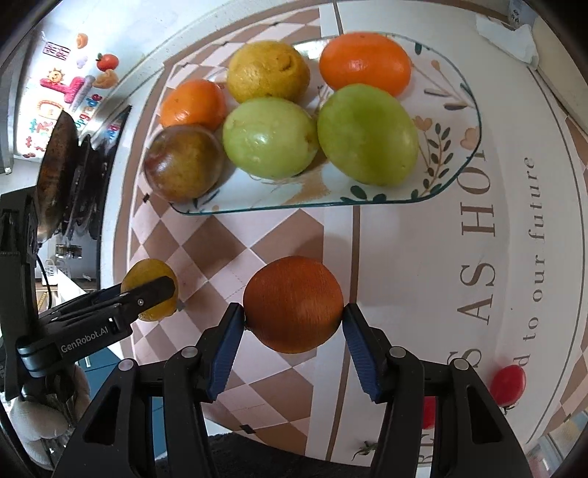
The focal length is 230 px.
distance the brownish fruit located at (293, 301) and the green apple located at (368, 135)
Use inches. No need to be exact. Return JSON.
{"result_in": 3}
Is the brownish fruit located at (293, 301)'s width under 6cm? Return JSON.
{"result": true}
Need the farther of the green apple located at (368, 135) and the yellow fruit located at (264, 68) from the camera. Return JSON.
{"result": "yellow fruit"}
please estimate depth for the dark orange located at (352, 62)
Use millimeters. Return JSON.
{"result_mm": 99}
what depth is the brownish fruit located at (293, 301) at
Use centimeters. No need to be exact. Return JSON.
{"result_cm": 9}
